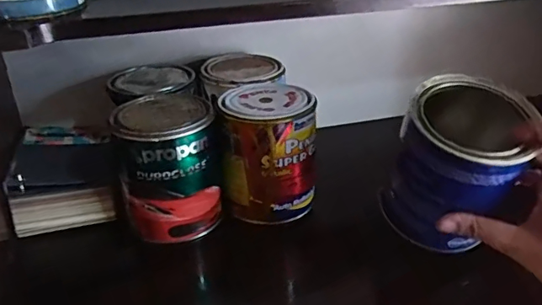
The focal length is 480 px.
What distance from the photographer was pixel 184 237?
0.520m

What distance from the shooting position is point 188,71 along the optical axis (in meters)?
0.612

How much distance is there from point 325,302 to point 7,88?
19.08 inches

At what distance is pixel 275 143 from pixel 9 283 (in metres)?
0.305

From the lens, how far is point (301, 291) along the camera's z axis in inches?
24.80

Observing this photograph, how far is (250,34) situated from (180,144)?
10.51 inches

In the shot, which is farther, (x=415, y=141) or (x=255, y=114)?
(x=255, y=114)

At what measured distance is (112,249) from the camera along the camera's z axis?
0.585m

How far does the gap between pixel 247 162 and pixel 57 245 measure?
0.238 m

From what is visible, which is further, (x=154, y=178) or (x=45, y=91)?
(x=45, y=91)

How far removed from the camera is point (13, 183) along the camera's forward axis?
0.517 m

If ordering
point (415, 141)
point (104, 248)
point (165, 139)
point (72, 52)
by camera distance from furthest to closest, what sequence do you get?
1. point (72, 52)
2. point (104, 248)
3. point (165, 139)
4. point (415, 141)

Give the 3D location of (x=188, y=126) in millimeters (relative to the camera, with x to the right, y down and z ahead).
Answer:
(-80, -25, 475)

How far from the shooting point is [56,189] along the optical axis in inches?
20.88

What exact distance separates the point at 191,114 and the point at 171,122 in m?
0.029

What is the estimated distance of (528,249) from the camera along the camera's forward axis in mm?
394

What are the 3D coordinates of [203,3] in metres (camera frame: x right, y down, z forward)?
(-0.090, -0.198, 0.646)

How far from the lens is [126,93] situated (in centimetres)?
56.1

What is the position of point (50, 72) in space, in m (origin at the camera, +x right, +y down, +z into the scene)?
(-0.288, -0.104, 0.633)

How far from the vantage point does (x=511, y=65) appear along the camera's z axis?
2.468 feet

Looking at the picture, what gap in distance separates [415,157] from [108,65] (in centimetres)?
44.8

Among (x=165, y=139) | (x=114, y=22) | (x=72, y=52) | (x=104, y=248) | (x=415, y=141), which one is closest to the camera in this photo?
(x=415, y=141)

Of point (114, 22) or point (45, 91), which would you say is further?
point (45, 91)
